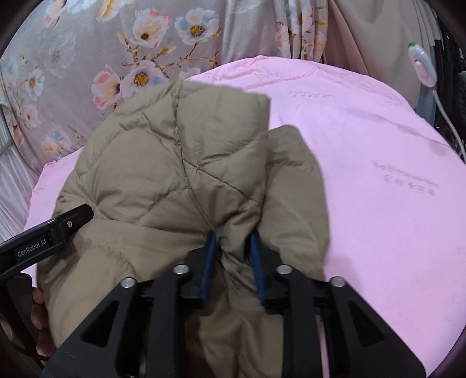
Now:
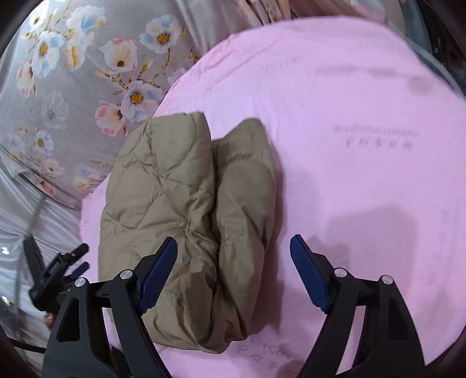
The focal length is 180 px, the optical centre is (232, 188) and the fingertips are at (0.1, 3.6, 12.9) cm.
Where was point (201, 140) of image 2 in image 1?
[264, 134]
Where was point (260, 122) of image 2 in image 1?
[300, 135]
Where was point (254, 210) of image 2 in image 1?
[319, 231]
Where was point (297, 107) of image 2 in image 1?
[333, 135]
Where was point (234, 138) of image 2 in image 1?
[276, 141]
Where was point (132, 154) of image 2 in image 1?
[141, 114]
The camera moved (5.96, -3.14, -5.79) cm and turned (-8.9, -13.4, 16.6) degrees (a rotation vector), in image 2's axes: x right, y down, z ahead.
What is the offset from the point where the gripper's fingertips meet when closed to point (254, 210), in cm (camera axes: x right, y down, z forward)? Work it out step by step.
Same point in image 1: (319, 231)
Lens distortion: significant, but it mostly cancels in the depth
With the camera's turn undone = (319, 231) rotated by (8.9, 13.4, -16.6) degrees = (383, 170)
Disparity in x = 383 - 254 = 129 px
Pixels from centre = 383 - 232 = 151 px
Depth = (focal length × move right - pixels from centre × move ahead) / disparity = (180 × 5.96 - 151 × (-5.79)) / 129 = (1072.8 - (-874.29)) / 129 = 1947.09 / 129 = 15.1 cm
Right of the camera = (x - centre x) × depth / focal length = (254 - 232) × 15.1 / 180 = 1.8 cm
Down from the camera = (y - centre y) × depth / focal length = (210 - 188) × 15.1 / 180 = 1.8 cm
From the fingertips = (right, down, depth) - fingertips = (1.8, 1.8, 15.1) - (0.1, 3.6, 12.9) = (1.7, -1.8, 2.2) cm
Between the fingers? no
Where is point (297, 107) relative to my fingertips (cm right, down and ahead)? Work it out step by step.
Same point in image 1: (333, 135)
Lens distortion: too large to triangulate
Depth by eye ≈ 21.7 cm
Right of the camera ≈ 8.9 cm
Down from the camera ≈ -11.1 cm
From the fingertips = (right, down, depth) - fingertips = (8.9, -11.1, 21.7) - (0.1, 3.6, 12.9) = (8.8, -14.7, 8.8) cm
Between the fingers? no
